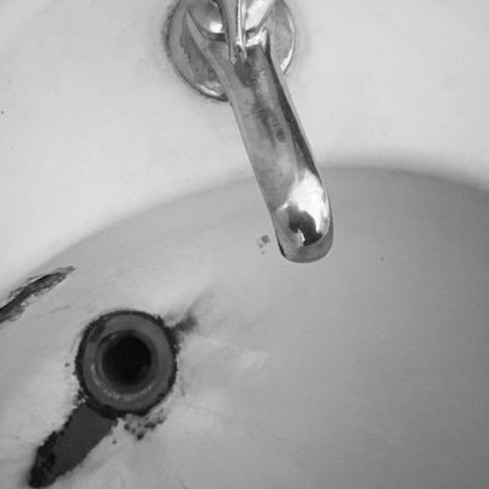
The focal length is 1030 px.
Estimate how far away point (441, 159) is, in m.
0.358
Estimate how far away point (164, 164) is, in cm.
35.5
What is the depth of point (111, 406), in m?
0.412
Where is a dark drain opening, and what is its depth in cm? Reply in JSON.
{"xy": [126, 363], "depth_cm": 42.0}
